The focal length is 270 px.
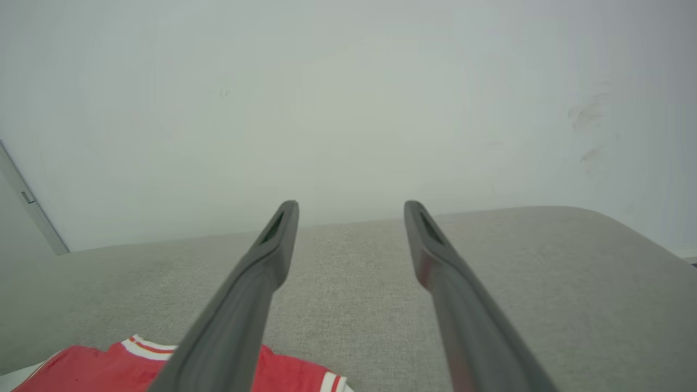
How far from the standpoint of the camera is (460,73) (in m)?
0.518

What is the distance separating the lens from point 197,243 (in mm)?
479

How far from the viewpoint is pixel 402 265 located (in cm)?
33.2

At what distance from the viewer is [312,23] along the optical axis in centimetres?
50.5

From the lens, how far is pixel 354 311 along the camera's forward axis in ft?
0.900

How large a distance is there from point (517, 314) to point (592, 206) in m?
0.537

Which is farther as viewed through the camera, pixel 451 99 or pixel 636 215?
pixel 636 215

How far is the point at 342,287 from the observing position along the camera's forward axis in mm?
308

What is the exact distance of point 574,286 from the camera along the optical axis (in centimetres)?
26.9

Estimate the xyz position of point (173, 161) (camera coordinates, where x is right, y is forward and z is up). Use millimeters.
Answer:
(-423, 630, 79)

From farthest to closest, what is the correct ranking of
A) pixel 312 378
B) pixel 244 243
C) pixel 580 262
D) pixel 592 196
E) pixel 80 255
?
pixel 592 196 → pixel 80 255 → pixel 244 243 → pixel 580 262 → pixel 312 378

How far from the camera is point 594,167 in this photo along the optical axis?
56.3 centimetres

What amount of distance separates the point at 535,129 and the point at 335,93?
16.66 inches

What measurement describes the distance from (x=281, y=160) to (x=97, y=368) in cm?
45.3

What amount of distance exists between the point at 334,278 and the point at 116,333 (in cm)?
25.7

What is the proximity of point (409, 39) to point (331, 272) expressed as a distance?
1.478 feet

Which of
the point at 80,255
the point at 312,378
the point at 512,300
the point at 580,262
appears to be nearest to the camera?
the point at 312,378

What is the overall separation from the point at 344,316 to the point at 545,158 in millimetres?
558

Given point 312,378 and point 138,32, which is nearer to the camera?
point 312,378

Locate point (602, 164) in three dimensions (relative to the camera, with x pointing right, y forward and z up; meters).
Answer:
(0.556, 0.561, 0.064)

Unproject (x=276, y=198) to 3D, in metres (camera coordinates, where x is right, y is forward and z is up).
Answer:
(-0.175, 0.644, -0.012)

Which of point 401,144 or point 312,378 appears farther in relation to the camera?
point 401,144

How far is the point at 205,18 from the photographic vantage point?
51.3 cm
